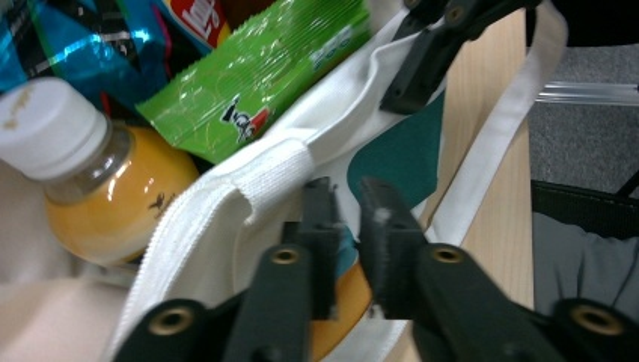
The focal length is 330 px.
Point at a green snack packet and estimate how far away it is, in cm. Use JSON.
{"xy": [258, 83], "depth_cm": 14.2}
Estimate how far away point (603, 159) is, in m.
0.944
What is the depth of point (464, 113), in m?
0.276
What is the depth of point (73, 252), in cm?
13.0
